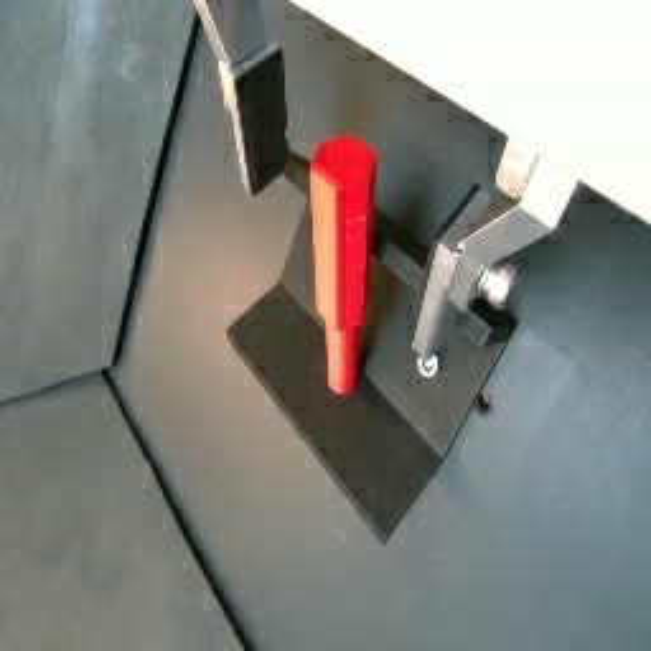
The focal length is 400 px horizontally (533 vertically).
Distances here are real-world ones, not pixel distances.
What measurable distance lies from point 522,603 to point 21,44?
40.2 cm

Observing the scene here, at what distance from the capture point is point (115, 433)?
352mm

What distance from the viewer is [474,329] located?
0.440ft

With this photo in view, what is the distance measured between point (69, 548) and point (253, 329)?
0.731 feet

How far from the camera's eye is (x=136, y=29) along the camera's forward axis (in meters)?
0.282

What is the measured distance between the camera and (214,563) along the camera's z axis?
29.5 cm

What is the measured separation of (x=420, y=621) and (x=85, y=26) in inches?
14.12

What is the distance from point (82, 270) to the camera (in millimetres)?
336

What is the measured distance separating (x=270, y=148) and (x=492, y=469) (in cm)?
14.2

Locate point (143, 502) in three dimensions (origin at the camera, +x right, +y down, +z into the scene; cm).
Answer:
(-14.2, 10.9, 32.1)

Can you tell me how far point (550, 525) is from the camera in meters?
0.165

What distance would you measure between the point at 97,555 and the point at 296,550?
0.170 meters

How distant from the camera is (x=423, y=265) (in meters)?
0.152

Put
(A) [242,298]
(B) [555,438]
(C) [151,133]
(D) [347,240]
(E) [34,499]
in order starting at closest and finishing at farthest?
(D) [347,240] < (B) [555,438] < (A) [242,298] < (C) [151,133] < (E) [34,499]

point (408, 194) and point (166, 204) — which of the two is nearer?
point (408, 194)

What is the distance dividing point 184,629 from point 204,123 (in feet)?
0.894

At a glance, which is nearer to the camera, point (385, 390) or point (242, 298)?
point (385, 390)

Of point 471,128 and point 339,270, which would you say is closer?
point 339,270

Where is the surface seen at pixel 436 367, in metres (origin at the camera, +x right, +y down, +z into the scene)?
(0.053, 0.014, 0.179)

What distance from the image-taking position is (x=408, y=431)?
0.192 meters

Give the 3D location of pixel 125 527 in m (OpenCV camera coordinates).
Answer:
(-0.153, 0.121, 0.313)

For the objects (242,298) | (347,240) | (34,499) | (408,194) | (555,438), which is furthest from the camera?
(34,499)

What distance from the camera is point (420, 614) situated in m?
0.200
